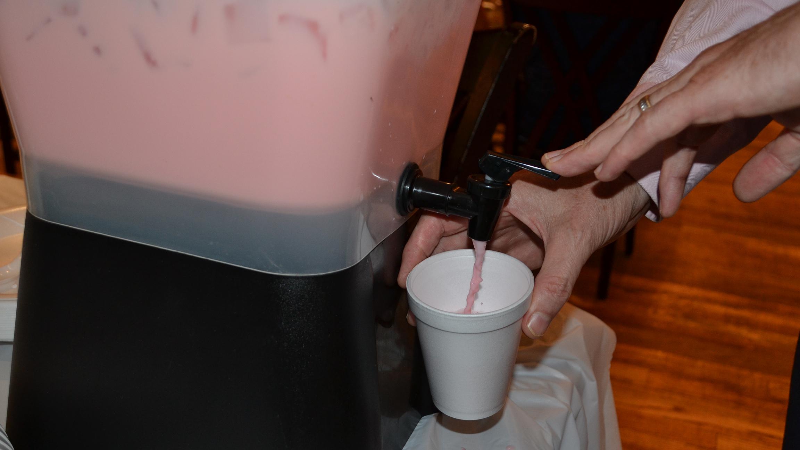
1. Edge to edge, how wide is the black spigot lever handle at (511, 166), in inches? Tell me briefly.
Just about 0.6 in.
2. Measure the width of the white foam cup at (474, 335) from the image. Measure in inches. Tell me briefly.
Approximately 2.5 in.
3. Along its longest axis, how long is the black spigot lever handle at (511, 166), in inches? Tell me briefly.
Estimated 1.9 in.
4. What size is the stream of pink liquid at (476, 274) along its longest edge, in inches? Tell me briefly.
around 1.9 in
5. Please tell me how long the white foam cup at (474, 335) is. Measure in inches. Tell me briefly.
Estimated 4.1 in.
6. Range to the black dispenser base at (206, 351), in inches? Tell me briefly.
24.5 in.
